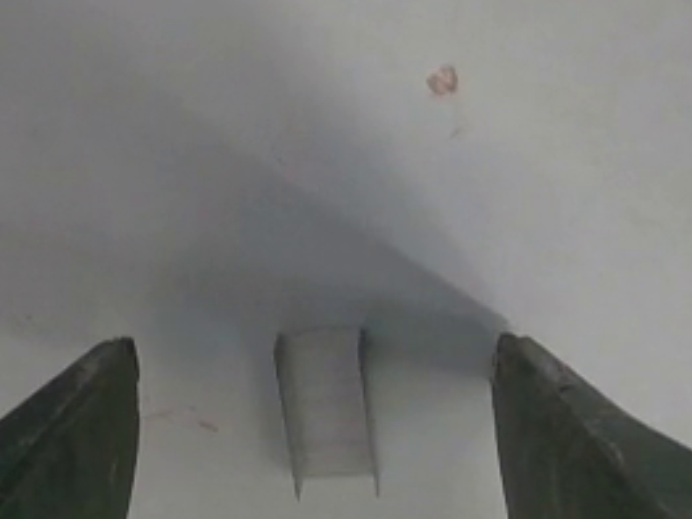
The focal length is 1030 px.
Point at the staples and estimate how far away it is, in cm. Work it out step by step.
Pixel: (327, 404)
Opposite edges: (281, 413), (370, 406)
Size in the image = √((370 − 281)² + (413 − 406)²) = 89 px
True size ≈ 1.4 cm
Depth = focal length × true size / size in the image = 1030 × 1.4 / 89 = 16.2 cm
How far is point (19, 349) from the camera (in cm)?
16.2
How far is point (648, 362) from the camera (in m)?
0.154
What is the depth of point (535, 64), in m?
0.139
